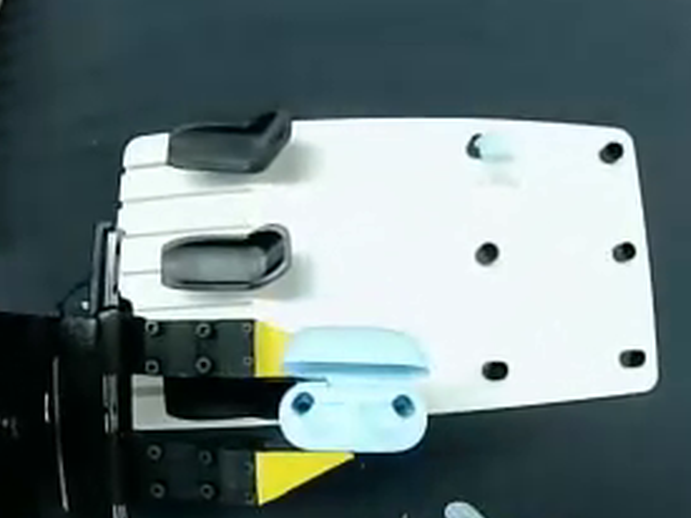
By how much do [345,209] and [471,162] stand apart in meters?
0.073

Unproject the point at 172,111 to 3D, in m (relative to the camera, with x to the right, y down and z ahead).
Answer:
(-0.107, -0.089, 0.301)

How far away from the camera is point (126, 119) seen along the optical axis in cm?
30.1

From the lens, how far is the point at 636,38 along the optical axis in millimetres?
307

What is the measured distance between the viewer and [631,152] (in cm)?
28.2

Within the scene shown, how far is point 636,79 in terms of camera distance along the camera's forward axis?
30.1 cm

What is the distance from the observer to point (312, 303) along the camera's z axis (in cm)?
26.8

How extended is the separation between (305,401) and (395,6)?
25.2cm

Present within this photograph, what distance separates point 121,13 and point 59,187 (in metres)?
0.125

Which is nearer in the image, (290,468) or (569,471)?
(290,468)

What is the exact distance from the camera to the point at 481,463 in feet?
0.846

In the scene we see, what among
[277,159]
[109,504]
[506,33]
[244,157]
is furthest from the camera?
[506,33]

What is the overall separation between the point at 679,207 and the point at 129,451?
1.065ft

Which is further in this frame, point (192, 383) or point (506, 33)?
point (506, 33)

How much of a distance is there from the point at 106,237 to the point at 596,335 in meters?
0.244

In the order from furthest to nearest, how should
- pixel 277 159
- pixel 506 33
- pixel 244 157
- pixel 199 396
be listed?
pixel 506 33, pixel 277 159, pixel 244 157, pixel 199 396

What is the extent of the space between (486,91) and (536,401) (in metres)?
0.182

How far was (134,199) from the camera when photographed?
0.926 feet

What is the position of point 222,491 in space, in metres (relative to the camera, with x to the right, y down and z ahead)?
(-0.047, 0.079, 0.172)

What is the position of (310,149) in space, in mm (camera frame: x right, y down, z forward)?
(-20, -59, 284)

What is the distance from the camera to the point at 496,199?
10.87 inches

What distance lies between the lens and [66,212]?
291mm

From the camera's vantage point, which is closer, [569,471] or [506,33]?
[569,471]
